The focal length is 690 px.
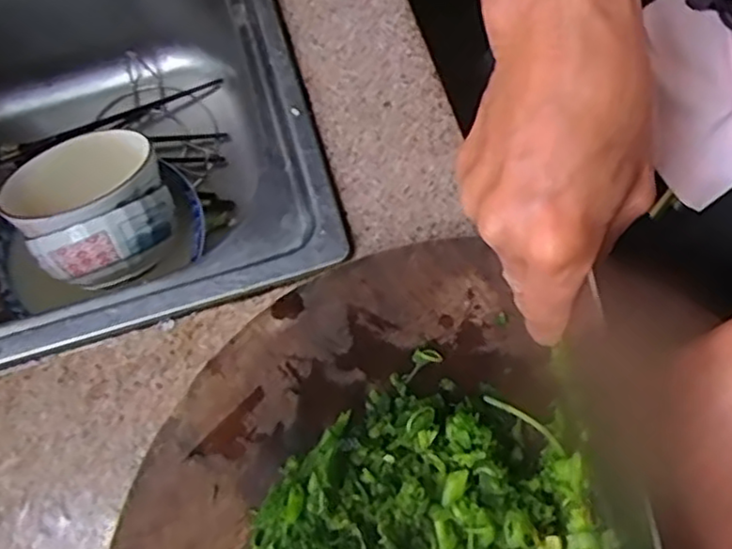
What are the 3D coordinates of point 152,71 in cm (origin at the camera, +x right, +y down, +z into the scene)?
(-20.8, -19.8, 68.8)

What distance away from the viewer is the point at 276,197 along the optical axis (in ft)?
1.563

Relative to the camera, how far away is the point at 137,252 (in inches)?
21.80

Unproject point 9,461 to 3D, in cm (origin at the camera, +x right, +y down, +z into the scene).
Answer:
(-20.1, 10.6, 40.5)

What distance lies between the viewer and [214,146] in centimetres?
67.3

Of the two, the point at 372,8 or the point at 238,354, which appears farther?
the point at 372,8

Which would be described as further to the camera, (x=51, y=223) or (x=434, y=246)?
(x=51, y=223)

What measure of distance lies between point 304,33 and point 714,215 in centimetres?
30.9

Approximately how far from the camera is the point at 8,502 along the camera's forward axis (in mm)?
396

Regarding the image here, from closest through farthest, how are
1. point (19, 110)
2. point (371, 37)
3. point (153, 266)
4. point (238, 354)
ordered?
point (238, 354)
point (371, 37)
point (153, 266)
point (19, 110)

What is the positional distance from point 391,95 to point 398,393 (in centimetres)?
22.1

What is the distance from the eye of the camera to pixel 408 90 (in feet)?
1.582

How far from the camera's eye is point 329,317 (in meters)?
0.387

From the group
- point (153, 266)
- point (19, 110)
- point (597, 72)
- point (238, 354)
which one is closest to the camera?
point (597, 72)

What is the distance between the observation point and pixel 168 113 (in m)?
0.697

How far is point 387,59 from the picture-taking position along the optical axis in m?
0.493

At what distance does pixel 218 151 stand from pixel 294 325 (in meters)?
0.336

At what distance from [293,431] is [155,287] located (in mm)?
148

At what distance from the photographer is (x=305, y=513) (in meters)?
0.329

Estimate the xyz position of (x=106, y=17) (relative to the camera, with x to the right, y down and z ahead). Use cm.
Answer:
(-23.2, -23.1, 63.6)

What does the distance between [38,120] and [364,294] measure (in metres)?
0.459

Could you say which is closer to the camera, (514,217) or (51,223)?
(514,217)

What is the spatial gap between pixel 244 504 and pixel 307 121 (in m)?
0.250
